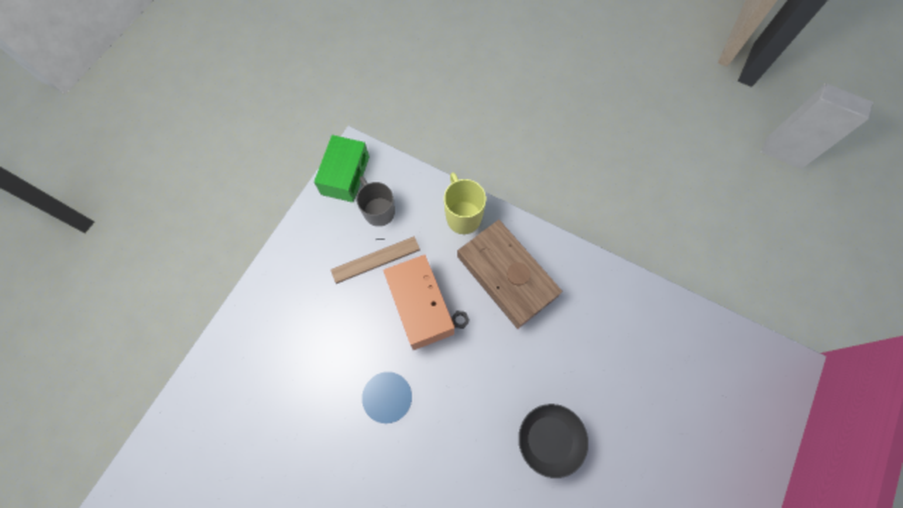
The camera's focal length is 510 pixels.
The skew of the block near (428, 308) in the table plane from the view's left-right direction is 69°.
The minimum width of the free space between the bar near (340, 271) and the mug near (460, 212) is 0.075 metres.
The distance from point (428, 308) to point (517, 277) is 0.186 metres.
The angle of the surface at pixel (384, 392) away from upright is 90°.
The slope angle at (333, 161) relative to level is 0°.
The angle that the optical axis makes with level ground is 71°.
